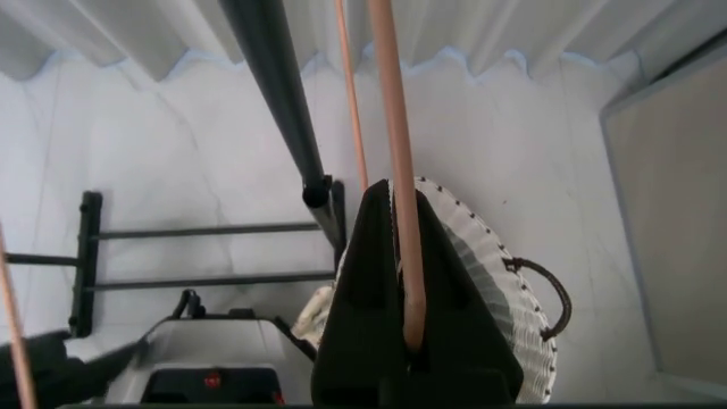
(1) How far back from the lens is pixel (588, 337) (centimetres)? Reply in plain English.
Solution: Seen from the camera, pixel (588, 337) lies at a depth of 103.4 centimetres.
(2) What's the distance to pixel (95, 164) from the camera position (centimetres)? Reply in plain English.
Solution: Looking through the camera, pixel (95, 164) is about 108.9 centimetres away.
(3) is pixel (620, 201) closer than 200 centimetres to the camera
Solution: Yep.
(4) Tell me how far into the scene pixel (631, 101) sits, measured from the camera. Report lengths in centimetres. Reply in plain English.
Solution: Looking through the camera, pixel (631, 101) is about 107.9 centimetres away.
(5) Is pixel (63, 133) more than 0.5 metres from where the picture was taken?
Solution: Yep.
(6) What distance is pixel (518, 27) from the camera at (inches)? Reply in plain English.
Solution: From where the picture was taken, pixel (518, 27) is about 38.7 inches away.
